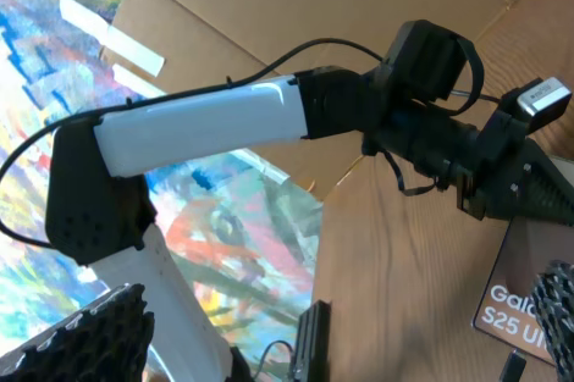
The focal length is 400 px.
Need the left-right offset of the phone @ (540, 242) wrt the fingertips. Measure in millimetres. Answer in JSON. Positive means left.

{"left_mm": -175}

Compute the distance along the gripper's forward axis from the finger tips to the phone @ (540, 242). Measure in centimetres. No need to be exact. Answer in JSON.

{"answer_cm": 20}

